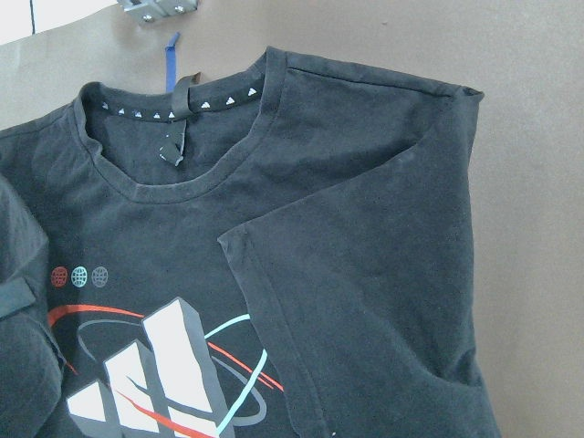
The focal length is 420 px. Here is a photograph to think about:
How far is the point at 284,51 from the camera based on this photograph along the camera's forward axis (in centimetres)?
31.9

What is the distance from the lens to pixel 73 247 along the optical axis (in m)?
0.372

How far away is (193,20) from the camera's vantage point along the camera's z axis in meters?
0.367

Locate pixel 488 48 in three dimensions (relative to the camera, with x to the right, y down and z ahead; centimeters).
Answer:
(12.9, -11.2, 27.9)

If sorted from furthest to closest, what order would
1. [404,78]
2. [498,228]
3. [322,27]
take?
1. [322,27]
2. [404,78]
3. [498,228]

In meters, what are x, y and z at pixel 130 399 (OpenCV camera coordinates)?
(-0.127, 0.142, 0.329)

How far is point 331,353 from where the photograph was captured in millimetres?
267

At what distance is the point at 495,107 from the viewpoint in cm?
27.0

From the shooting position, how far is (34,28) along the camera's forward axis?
0.609m

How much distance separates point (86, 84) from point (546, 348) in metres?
0.411

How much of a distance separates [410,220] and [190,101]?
0.637ft

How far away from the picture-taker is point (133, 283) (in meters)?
0.345

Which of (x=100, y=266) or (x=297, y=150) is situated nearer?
(x=297, y=150)

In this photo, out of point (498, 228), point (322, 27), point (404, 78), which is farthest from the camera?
point (322, 27)

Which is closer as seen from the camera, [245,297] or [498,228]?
[498,228]

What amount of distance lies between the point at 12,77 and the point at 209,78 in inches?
9.74

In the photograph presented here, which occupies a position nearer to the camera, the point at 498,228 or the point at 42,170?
the point at 498,228

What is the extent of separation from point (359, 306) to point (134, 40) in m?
0.315

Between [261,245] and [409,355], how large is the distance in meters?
0.125

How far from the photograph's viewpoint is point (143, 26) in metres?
0.386

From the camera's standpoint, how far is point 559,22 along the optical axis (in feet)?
0.872

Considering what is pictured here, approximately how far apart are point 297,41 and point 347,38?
0.040 m

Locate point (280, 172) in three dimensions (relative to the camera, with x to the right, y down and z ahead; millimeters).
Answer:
(-9, -33, 312)
